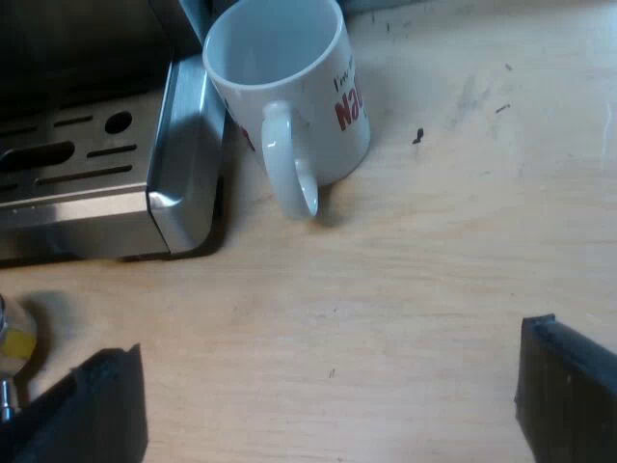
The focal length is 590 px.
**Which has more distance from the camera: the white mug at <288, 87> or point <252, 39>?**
Point <252, 39>.

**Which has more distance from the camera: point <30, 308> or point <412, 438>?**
Point <30, 308>.

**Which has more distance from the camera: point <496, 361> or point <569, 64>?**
Point <569, 64>.

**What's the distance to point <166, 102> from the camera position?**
37.8 centimeters.

